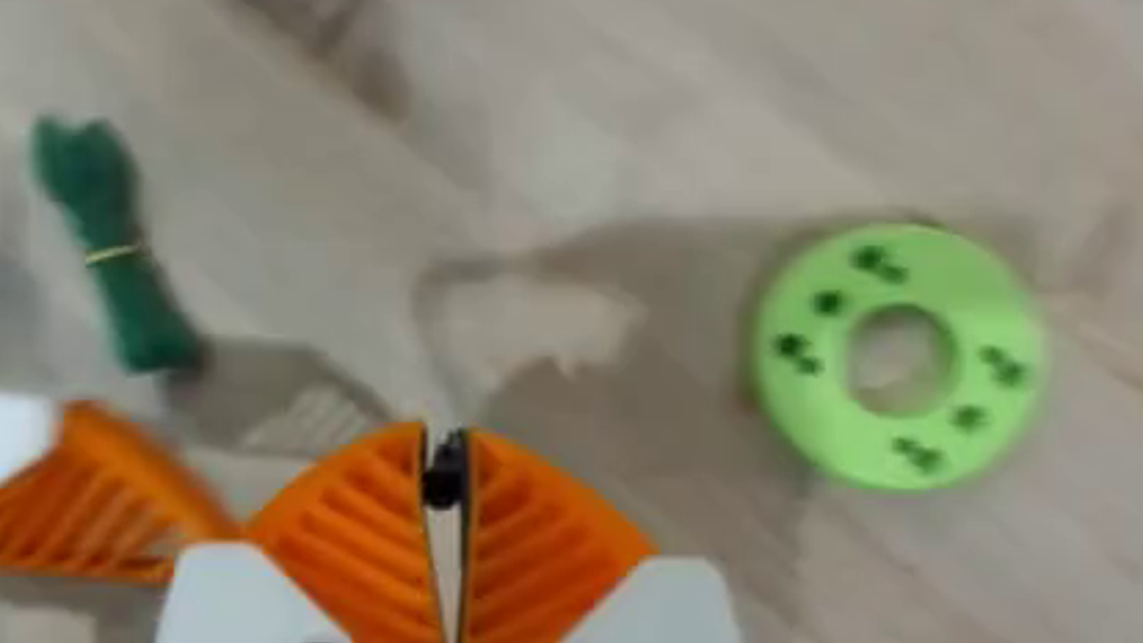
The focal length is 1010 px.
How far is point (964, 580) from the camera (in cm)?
35.7
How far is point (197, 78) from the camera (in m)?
0.380
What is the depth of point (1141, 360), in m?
0.339
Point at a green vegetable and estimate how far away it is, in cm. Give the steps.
Location: (114, 241)
Endpoints: (61, 116), (175, 371)
Size in pixels = √((175 - 61)² + (371 - 116)²) = 279 px
Actual size ≈ 10.0 cm
Distance = focal length · actual size / size in pixels = 1010 · 10.0 / 279 = 36.2 cm
